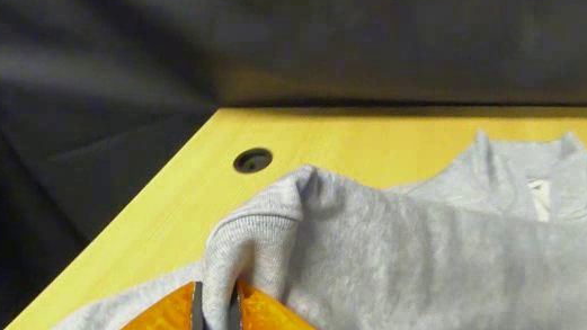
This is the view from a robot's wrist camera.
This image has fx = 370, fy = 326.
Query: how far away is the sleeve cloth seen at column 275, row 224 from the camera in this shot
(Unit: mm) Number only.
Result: 145
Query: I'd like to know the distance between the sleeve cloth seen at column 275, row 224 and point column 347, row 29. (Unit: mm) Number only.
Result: 345
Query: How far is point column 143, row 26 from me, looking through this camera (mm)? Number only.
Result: 455
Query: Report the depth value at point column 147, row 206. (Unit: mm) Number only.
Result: 435
